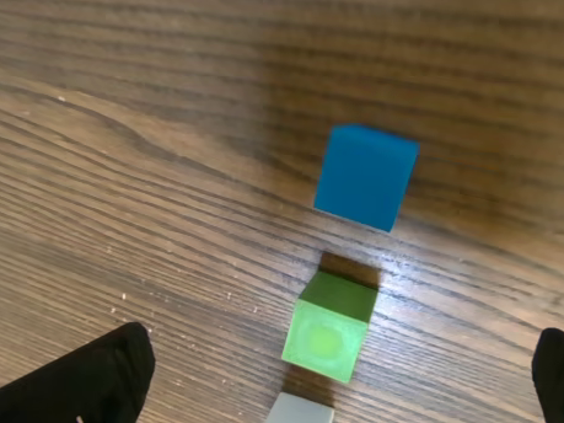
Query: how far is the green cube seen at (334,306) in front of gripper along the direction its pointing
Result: 3.6 centimeters.
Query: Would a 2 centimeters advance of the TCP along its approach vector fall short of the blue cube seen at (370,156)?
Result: Yes.
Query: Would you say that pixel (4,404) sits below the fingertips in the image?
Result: Yes.
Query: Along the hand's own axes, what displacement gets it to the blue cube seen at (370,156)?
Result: Right 0.8 centimeters; up 3.5 centimeters; forward 4.1 centimeters.
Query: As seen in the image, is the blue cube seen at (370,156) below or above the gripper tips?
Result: Above.
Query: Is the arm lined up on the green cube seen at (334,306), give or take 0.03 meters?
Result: Yes.
